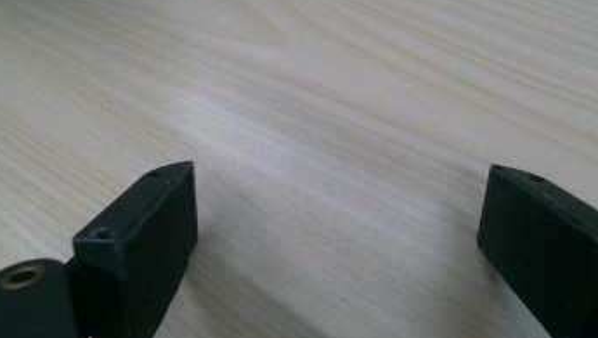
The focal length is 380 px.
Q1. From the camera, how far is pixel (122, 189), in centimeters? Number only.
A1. 11.2

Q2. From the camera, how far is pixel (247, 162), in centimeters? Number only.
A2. 11.6

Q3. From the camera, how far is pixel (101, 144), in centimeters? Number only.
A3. 11.9

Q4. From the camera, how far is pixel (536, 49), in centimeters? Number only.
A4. 13.7

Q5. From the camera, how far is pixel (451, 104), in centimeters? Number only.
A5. 12.5

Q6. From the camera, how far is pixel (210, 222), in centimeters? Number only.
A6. 10.7

